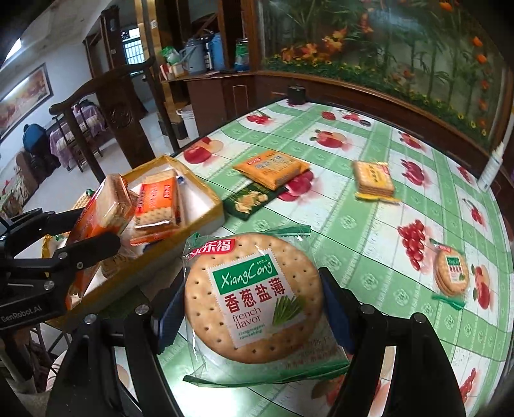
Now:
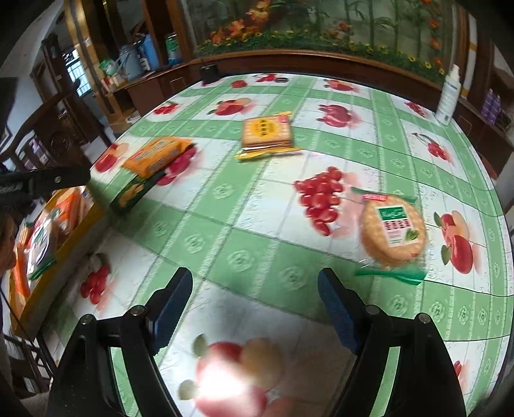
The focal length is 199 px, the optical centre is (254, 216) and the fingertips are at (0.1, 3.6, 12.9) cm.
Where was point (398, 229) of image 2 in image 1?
[456, 272]
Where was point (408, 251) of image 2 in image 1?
[460, 287]
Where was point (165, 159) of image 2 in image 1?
[289, 176]
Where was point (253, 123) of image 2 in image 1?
[364, 167]
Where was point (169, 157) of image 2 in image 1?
[291, 176]
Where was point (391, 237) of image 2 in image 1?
[452, 276]
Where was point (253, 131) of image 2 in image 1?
[366, 174]
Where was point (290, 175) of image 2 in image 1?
[393, 220]
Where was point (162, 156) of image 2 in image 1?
[287, 172]
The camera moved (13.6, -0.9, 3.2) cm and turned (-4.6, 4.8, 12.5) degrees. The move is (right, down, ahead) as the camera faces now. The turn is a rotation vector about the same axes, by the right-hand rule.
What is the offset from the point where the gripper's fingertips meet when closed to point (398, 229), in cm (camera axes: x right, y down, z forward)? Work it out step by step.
Match in image 1: (456, 272)
Lens distortion: too large to triangulate
Depth ~ 14.4 cm
Right of the camera ~ 12.9 cm
Down from the camera ~ 1.1 cm
Offset = (right, down, depth) - fingertips = (12.9, 1.1, 14.4) - (0.1, 3.6, 12.9) = (12.8, -2.5, 1.5) cm
Between the fingers? no
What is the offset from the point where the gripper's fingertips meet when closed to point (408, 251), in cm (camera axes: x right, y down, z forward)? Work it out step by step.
Match in image 1: (460, 287)
Lens distortion: too large to triangulate
Depth ~ 13.2 cm
Right of the camera ~ 13.3 cm
Down from the camera ~ 3.0 cm
Offset = (right, down, depth) - fingertips = (13.3, 3.0, 13.2) - (0.1, 3.6, 12.9) = (13.2, -0.6, 0.3) cm
Between the fingers? no
